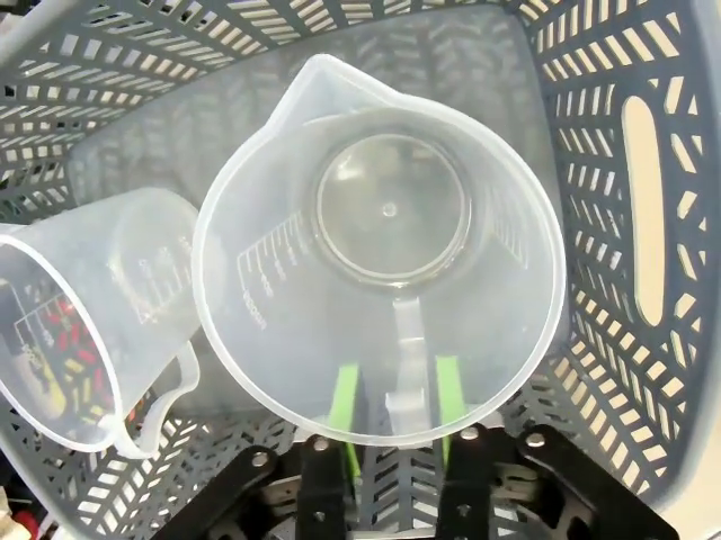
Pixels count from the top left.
**Order the surface at (x=229, y=313) and the surface at (x=498, y=32) by distance to the camera: which is closest?**
surface at (x=229, y=313)

**Estimate the distance between the camera and the surface at (x=101, y=422). Give it in centimetres. Number only.**
13.8

**Estimate, in the real 3D scene, the distance from the surface at (x=229, y=313) to the surface at (x=562, y=178). Give it in centimetres. Number only.**
16.8

